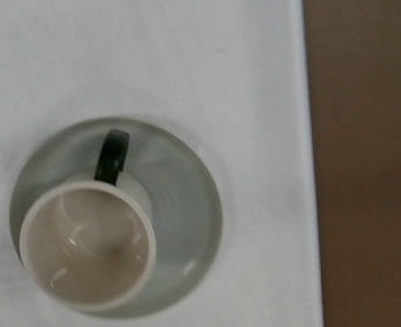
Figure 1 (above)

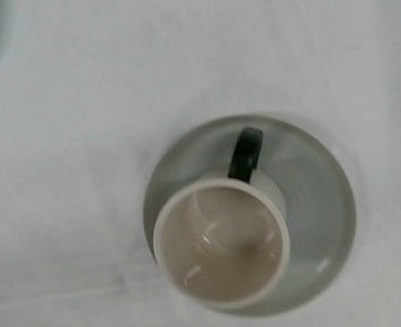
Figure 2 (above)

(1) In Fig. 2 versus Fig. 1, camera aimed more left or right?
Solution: left
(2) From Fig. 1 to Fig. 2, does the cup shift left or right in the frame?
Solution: right
